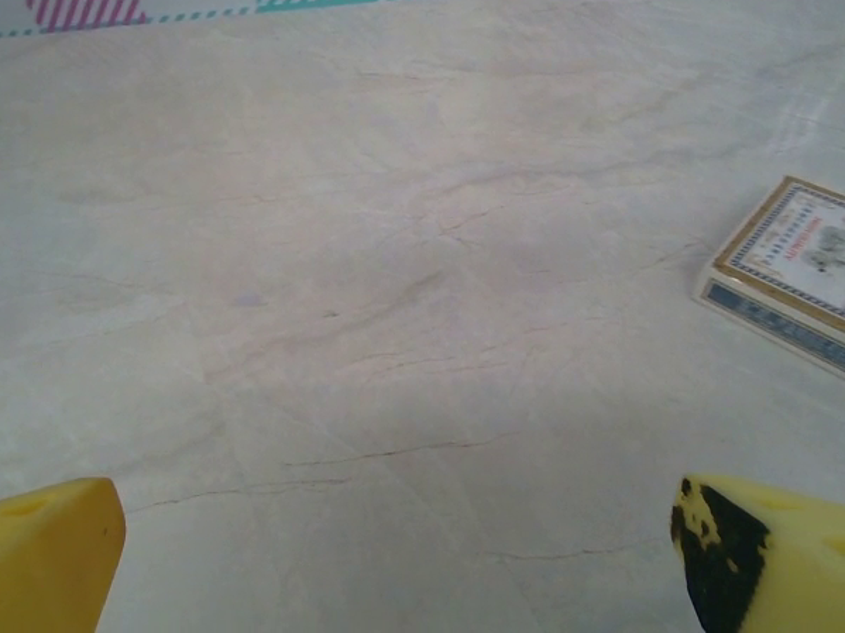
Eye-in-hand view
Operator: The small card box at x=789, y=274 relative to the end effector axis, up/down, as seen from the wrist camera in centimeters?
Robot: up 0.1
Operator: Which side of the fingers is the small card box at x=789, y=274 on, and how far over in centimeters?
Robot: right 12.8
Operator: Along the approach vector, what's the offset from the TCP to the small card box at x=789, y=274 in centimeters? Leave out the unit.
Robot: 9.5
